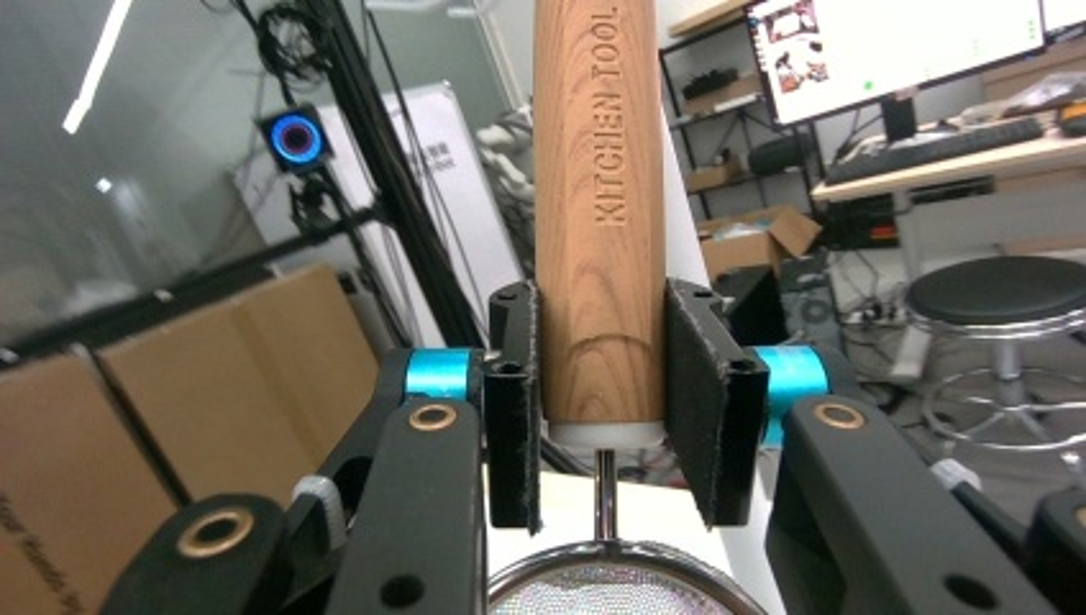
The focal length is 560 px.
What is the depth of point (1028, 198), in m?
1.468
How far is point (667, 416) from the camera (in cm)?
9.7
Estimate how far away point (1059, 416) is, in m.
1.126
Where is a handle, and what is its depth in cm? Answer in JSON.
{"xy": [598, 78], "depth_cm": 10.0}
